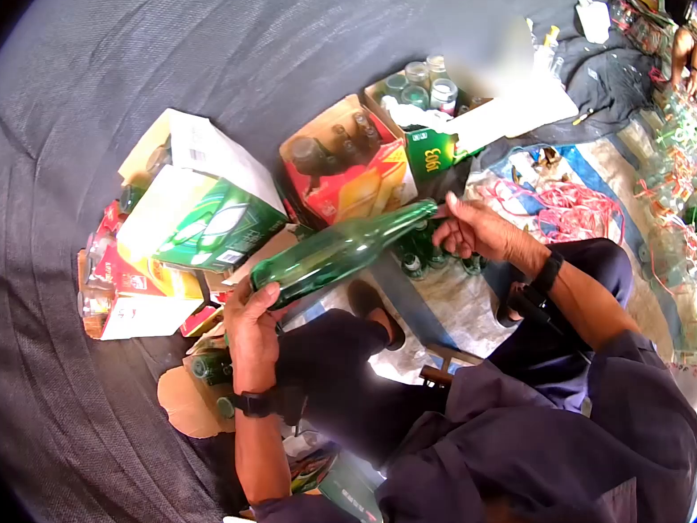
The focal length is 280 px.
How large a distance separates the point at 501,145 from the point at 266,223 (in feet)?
2.738

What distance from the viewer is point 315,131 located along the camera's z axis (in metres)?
0.735

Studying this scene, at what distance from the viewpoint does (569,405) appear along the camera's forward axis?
0.300m

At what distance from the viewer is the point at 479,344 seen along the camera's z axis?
2.403ft

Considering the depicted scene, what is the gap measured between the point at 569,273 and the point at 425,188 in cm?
65.8

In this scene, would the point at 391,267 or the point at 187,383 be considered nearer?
the point at 187,383

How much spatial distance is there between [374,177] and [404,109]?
0.638ft

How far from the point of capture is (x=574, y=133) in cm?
69.8

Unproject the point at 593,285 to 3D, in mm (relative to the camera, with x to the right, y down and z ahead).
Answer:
(316, 32, 248)

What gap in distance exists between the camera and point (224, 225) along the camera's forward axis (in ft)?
1.875

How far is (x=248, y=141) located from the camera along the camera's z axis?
0.683 metres

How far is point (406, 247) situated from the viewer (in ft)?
2.356

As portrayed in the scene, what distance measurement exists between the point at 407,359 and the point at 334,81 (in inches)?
33.19

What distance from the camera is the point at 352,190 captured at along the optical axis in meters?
0.688

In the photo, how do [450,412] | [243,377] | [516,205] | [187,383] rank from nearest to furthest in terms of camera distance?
[243,377], [450,412], [187,383], [516,205]

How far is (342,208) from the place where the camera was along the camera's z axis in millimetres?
737

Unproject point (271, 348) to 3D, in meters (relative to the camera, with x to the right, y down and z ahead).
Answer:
(-0.102, 0.112, 0.336)

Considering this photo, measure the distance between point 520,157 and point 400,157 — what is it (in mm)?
491

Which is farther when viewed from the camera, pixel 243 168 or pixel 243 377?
pixel 243 168

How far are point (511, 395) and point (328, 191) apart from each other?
0.599 meters

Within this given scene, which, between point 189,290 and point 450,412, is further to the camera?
point 189,290

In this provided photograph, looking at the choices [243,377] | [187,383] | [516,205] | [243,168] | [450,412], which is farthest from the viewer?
[516,205]

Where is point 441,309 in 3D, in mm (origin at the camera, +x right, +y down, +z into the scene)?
(277, 145, 782)
